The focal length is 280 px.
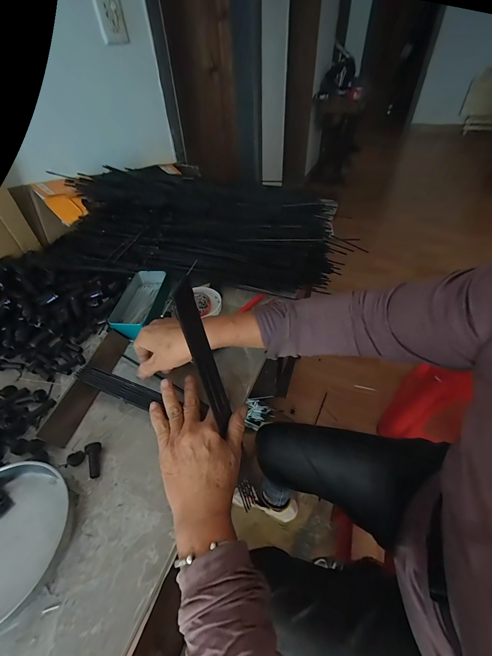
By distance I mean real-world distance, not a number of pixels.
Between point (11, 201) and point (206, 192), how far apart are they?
1.374 ft

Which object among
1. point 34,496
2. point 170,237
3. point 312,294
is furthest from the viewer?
point 170,237

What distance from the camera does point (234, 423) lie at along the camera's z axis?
335 mm

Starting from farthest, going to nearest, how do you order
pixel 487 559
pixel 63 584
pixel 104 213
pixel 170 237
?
pixel 104 213 > pixel 170 237 > pixel 63 584 > pixel 487 559

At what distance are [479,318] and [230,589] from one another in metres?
0.280

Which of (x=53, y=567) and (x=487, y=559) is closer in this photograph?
(x=487, y=559)

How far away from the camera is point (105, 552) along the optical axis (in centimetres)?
27.7

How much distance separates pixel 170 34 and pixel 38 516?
8.093 ft

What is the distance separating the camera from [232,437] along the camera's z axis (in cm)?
32.6

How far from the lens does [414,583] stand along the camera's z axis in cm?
34.1

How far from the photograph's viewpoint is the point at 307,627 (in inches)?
14.27

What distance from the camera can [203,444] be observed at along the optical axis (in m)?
0.299

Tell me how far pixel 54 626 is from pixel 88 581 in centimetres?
3.4

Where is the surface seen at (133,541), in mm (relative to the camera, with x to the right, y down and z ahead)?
(-113, 214, 281)

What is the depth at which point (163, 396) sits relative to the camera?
0.354 meters

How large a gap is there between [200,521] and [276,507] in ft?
2.367

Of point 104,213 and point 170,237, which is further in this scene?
point 104,213

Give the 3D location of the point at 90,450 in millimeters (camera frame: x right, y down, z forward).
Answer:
(-186, 147, 336)

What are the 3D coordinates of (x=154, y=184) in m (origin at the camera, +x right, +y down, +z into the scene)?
(-0.224, -0.354, 0.692)

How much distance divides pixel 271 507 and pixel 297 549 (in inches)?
6.42

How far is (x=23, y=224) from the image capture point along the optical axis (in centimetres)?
63.9

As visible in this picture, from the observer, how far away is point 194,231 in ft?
2.010

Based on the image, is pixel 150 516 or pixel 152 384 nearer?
pixel 150 516
